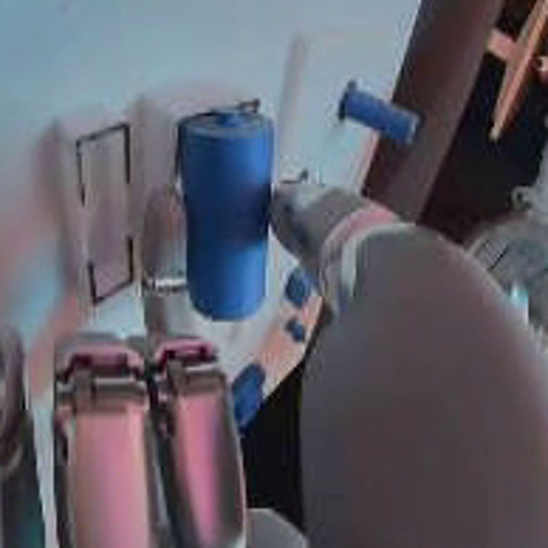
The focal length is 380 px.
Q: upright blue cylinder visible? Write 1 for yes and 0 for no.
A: 1
